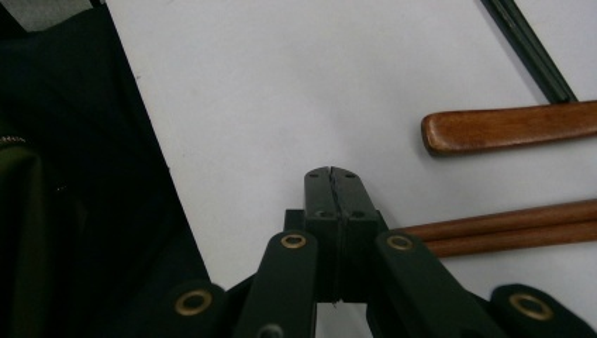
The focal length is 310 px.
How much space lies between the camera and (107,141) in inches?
9.29

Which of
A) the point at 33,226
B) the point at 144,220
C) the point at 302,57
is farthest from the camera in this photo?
the point at 144,220

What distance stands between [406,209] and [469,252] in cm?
2.4

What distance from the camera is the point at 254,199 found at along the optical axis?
4.57 inches

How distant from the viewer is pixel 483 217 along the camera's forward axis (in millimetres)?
101

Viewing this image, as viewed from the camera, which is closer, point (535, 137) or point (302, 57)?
point (535, 137)

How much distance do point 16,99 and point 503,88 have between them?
0.315 meters

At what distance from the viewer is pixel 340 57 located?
0.130m

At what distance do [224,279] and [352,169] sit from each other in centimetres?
6.0

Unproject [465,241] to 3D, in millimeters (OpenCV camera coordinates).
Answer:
(55, 24, 100)

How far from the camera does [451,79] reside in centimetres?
11.9

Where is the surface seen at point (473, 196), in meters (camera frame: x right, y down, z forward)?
(0.060, 0.009, 0.105)

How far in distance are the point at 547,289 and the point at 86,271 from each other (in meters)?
0.242

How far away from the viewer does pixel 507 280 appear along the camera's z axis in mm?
96

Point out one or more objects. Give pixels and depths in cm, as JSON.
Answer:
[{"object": "wooden chopsticks", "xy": [508, 227], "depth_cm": 9.9}, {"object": "wooden spoon", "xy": [508, 127], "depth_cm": 10.6}]

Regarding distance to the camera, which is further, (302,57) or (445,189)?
(302,57)

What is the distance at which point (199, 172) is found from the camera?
0.403ft

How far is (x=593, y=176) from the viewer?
0.332 feet
